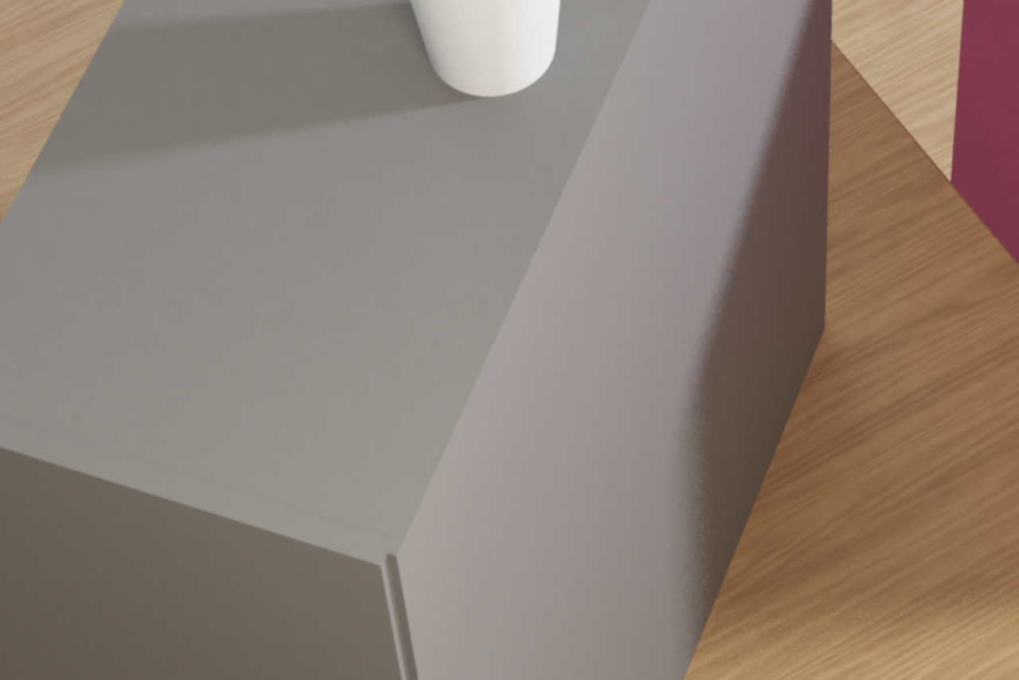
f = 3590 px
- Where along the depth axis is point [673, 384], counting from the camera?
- 5.2 feet.
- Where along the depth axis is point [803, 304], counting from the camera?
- 6.0 feet.
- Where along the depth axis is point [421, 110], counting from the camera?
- 4.4 feet.
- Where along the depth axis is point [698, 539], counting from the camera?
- 5.7 feet.
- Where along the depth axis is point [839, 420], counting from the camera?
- 6.2 feet.
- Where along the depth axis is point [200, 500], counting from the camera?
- 4.1 feet.
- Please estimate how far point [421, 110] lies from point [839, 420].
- 2.0 feet.
